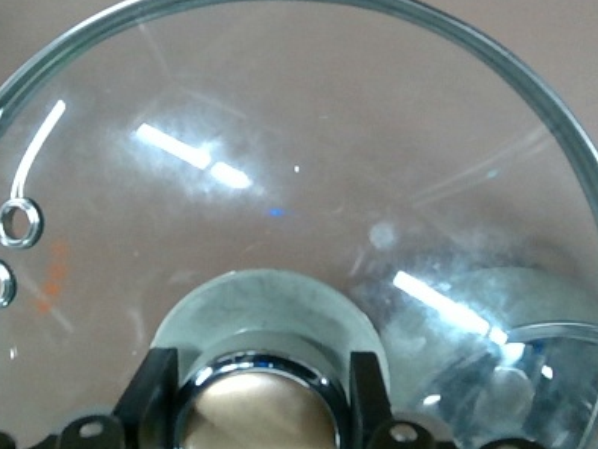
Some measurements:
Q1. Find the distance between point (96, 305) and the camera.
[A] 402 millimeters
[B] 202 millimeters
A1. [B] 202 millimeters

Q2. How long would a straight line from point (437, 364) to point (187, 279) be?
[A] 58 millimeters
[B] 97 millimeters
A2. [B] 97 millimeters

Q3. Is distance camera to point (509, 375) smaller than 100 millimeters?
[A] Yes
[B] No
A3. [B] No

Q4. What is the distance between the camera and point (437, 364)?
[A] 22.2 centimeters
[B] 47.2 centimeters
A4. [A] 22.2 centimeters

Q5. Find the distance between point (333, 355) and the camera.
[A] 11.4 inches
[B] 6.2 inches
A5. [B] 6.2 inches

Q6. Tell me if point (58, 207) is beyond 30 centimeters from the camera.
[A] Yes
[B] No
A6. [B] No

